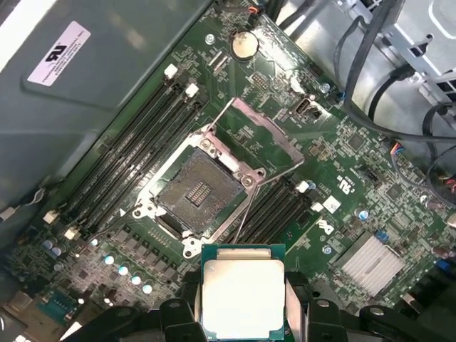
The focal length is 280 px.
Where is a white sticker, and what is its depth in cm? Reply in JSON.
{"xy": [68, 52], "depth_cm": 11.9}
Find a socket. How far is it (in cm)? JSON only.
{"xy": [198, 194], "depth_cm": 23.9}
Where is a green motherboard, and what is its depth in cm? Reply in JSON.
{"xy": [342, 172], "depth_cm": 24.5}
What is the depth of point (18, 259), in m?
0.24
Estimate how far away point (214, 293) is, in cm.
14.0
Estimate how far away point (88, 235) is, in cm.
22.8
